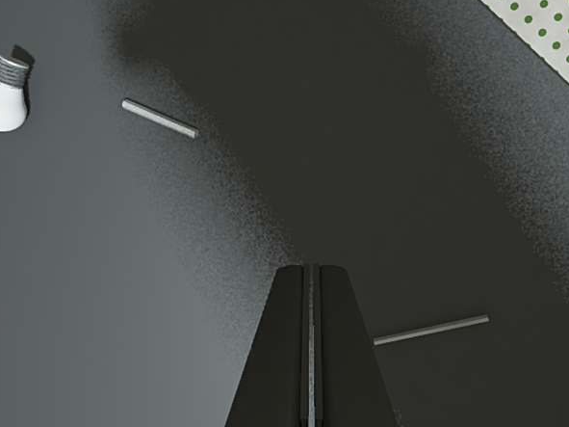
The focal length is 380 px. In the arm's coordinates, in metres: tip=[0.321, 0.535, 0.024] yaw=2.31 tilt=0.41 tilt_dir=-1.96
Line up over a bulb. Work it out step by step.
Bulb: pixel (2, 96)
Where the gripper would land: (346, 206)
Error right in the picture ~ -0.190 m
Error up in the picture ~ 0.059 m
Picture right, in the arm's axes = (cos(yaw), sin(yaw)) = (cos(2.31), sin(2.31)) = (-0.674, 0.739)
Picture up, in the arm's axes = (-sin(yaw), cos(yaw)) = (-0.739, -0.674)
Move = error right * picture right + error up * picture up = -0.190 * (-0.674, 0.739) + 0.059 * (-0.739, -0.674) = (0.084, -0.180) m
Goal = tip + move = (0.321, 0.535) + (0.084, -0.180) = (0.405, 0.355) m
Distance to move = sqrt(0.084**2 + (-0.180)**2) = 0.199 m
Already lined up (within 0.02 m)? 0.199 >= 0.02, so no
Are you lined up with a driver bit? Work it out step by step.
Driver bit: pixel (431, 330)
Where the gripper would land: (346, 206)
Error right in the picture ~ 0.045 m
Error up in the picture ~ -0.064 m
Picture right, in the arm's axes = (cos(yaw), sin(yaw)) = (cos(2.31), sin(2.31)) = (-0.674, 0.739)
Picture up, in the arm's axes = (-sin(yaw), cos(yaw)) = (-0.739, -0.674)
Move = error right * picture right + error up * picture up = 0.045 * (-0.674, 0.739) + (-0.064) * (-0.739, -0.674) = (0.017, 0.076) m
Goal = tip + move = (0.321, 0.535) + (0.017, 0.076) = (0.338, 0.611) m
Distance to move = sqrt(0.017**2 + 0.076**2) = 0.078 m
Lined up (within 0.02 m)? 0.078 >= 0.02, so no
